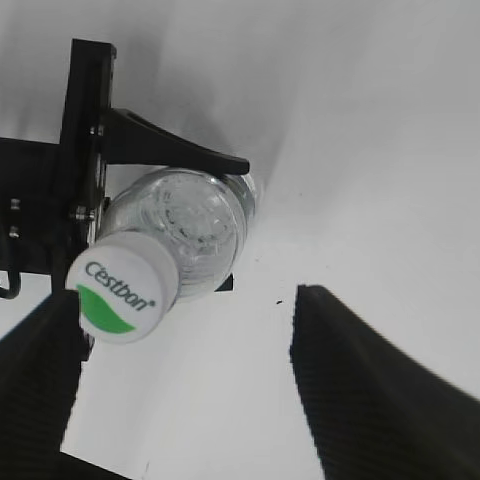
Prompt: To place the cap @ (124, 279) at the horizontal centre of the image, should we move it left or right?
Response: right

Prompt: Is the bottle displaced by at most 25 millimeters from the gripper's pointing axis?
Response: Yes.

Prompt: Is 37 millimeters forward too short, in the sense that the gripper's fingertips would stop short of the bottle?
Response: Yes.

